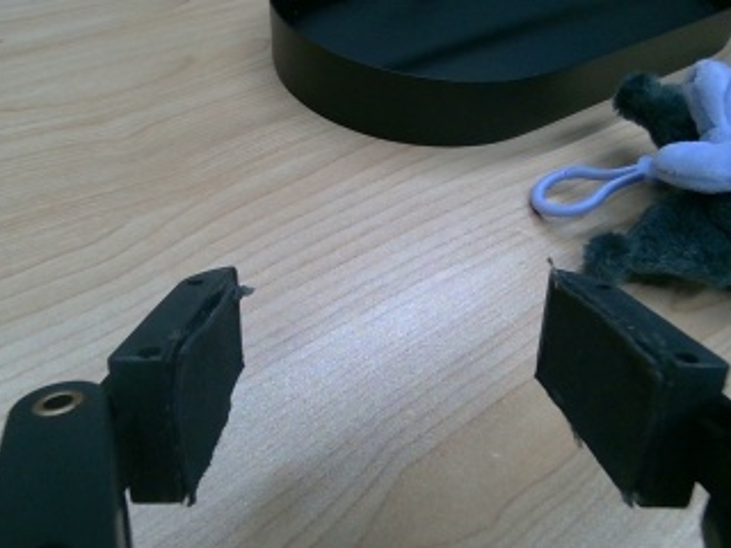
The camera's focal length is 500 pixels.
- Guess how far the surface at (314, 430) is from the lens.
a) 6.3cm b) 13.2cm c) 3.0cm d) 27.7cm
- b
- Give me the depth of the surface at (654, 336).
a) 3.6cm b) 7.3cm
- b
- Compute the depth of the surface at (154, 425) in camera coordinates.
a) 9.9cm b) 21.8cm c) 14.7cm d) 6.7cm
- d
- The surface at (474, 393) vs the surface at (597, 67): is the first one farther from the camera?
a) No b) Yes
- a
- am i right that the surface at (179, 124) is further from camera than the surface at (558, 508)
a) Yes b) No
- a
